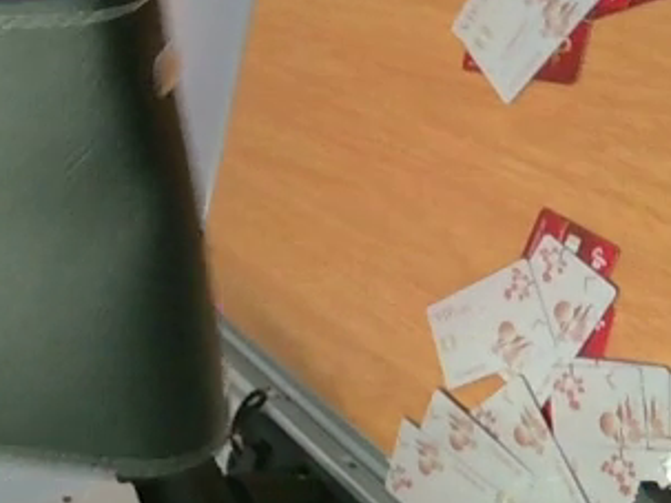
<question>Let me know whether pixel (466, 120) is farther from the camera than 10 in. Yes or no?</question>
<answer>yes</answer>
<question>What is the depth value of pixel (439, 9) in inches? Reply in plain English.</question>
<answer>Looking through the camera, pixel (439, 9) is about 22.4 in away.</answer>
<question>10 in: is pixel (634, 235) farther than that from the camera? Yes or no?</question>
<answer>yes</answer>
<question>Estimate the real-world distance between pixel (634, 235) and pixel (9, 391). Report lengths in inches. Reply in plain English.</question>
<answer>Measured point to point, pixel (634, 235) and pixel (9, 391) are 14.6 in apart.</answer>
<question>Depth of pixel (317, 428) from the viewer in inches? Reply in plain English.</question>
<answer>Pixel (317, 428) has a depth from the camera of 25.8 in.</answer>
